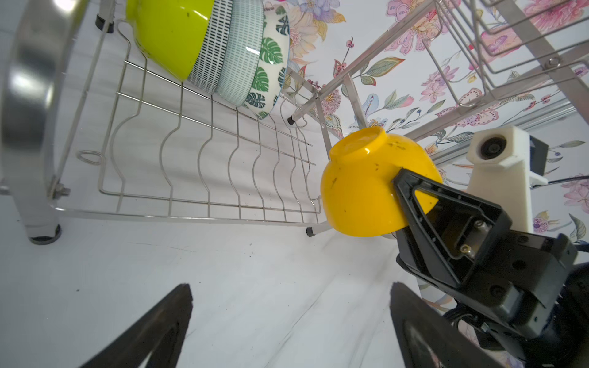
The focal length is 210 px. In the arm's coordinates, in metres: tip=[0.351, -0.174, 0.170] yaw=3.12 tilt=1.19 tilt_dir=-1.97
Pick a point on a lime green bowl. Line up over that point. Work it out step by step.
Lime green bowl: at (169, 34)
Spot straight below the gripper: (170, 311)
Offset right in the image ≈ -0.089 m
Offset up in the image ≈ 0.177 m
Image right, in the arm's axes = (cos(yaw), sin(yaw)) = (cos(3.12), sin(3.12)) = (-1.000, 0.022)
Image up, in the arm's axes = (-sin(yaw), cos(yaw)) = (-0.022, -1.000)
Move = offset right × image right + offset up × image up = -0.089 × (-1.000, 0.022) + 0.177 × (-0.022, -1.000) = (0.085, -0.179) m
Target = tip + move = (0.351, -0.174) + (0.085, -0.179) = (0.436, -0.353) m
Distance to move = √(0.085² + (-0.179)²) = 0.198 m
Lined up before the move (within 0.02 m)? 0.198 ≥ 0.02, so no
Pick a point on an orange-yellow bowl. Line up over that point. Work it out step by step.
Orange-yellow bowl: at (359, 191)
Spot straight below the gripper: (170, 311)
Offset right in the image ≈ 0.066 m
Offset up in the image ≈ 0.073 m
Image right, in the arm's axes = (cos(yaw), sin(yaw)) = (cos(3.12), sin(3.12)) = (-1.000, 0.022)
Image up, in the arm's axes = (-sin(yaw), cos(yaw)) = (-0.022, -1.000)
Move = offset right × image right + offset up × image up = 0.066 × (-1.000, 0.022) + 0.073 × (-0.022, -1.000) = (-0.068, -0.072) m
Target = tip + move = (0.351, -0.174) + (-0.068, -0.072) = (0.283, -0.246) m
Distance to move = √((-0.068)² + (-0.072)²) = 0.099 m
Lined up before the move (within 0.02 m)? 0.099 ≥ 0.02, so no
